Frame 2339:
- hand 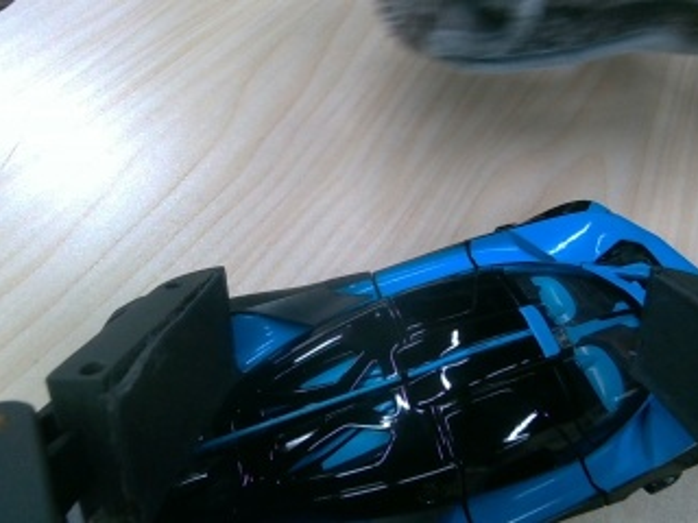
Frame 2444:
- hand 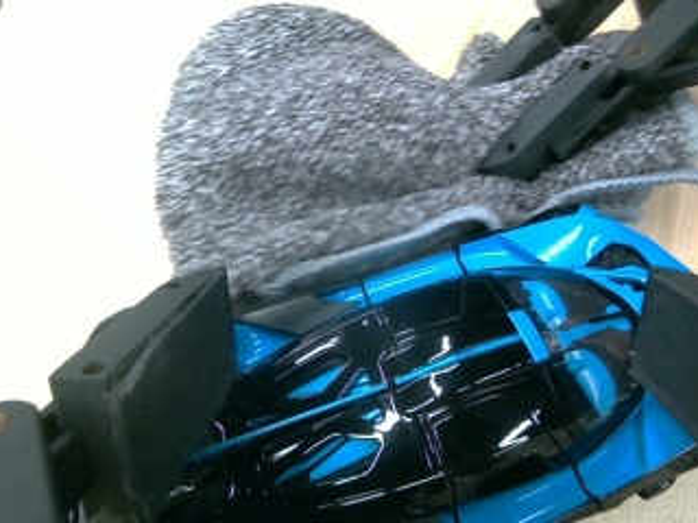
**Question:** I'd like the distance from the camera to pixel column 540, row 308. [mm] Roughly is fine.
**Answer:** ~104 mm

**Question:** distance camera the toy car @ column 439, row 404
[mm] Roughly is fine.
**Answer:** ~85 mm

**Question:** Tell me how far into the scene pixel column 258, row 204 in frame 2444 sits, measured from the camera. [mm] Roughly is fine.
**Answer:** ~118 mm

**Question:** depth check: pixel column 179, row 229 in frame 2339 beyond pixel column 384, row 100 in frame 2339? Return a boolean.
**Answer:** false

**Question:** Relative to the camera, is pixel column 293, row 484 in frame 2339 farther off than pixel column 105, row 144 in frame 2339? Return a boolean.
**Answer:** false

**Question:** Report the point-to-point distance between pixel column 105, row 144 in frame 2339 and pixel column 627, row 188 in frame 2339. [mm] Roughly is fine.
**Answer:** ~182 mm

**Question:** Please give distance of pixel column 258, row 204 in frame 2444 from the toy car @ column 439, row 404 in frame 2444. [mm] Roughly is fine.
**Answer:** ~65 mm

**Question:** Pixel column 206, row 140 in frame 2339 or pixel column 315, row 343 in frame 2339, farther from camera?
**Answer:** pixel column 206, row 140 in frame 2339

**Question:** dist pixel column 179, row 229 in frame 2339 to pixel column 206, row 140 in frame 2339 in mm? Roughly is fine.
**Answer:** ~39 mm

